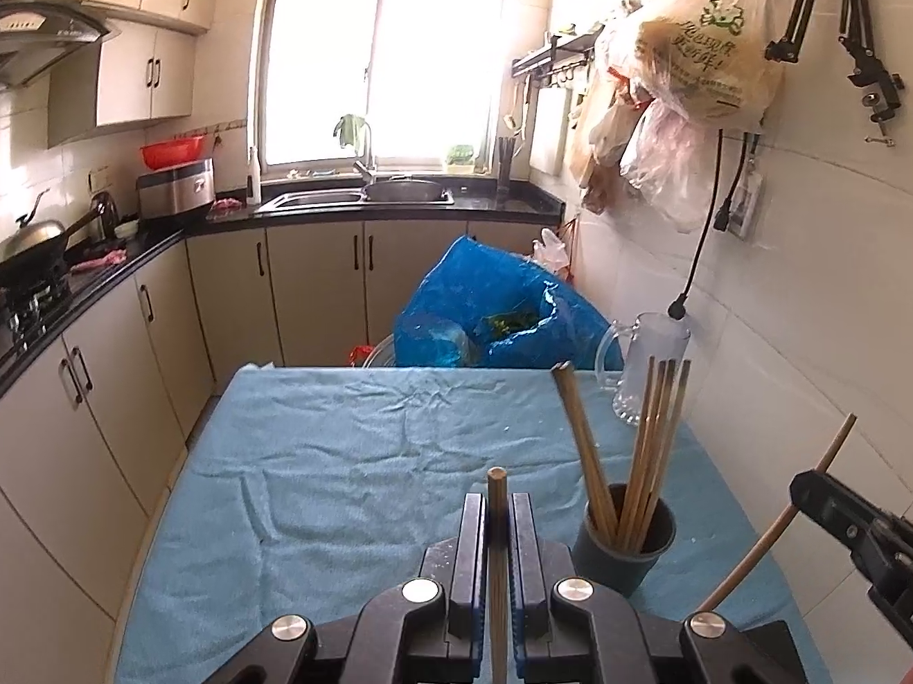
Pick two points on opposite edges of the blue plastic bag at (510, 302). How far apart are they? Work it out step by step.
Real size: about 38.6 cm
Edge pixels: (409, 301), (591, 304)
Apparent size = sqrt((591 - 409)^2 + (304 - 301)^2) = 182 px
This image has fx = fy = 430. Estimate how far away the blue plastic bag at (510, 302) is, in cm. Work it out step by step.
Distance from the camera = focal length * real size / apparent size = 430 * 38.6 / 182 = 91.2 cm
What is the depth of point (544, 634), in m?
0.069
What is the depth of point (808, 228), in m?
0.450
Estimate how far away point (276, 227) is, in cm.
128.5
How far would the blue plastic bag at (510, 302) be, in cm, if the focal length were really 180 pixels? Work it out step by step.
Distance from the camera = focal length * real size / apparent size = 180 * 38.6 / 182 = 38.2 cm
